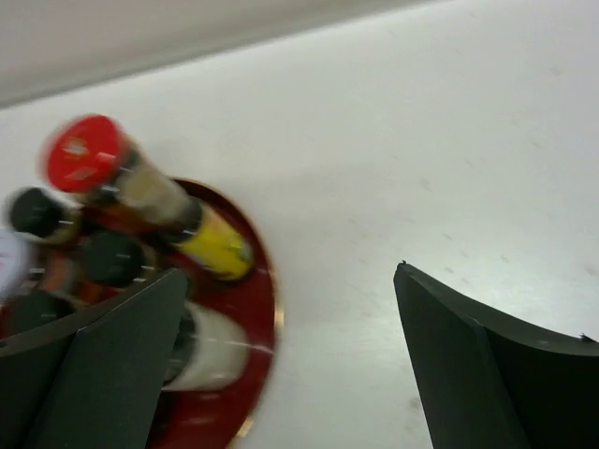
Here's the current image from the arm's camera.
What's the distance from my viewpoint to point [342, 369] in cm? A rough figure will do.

30 cm

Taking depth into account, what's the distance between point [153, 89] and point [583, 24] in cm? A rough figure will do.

50 cm

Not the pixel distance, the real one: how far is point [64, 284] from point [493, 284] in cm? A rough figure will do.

37 cm

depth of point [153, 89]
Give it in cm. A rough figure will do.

49 cm

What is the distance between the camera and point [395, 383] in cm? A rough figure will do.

29 cm

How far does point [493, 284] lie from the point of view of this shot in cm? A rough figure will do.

30 cm

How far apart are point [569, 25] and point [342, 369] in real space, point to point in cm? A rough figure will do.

42 cm

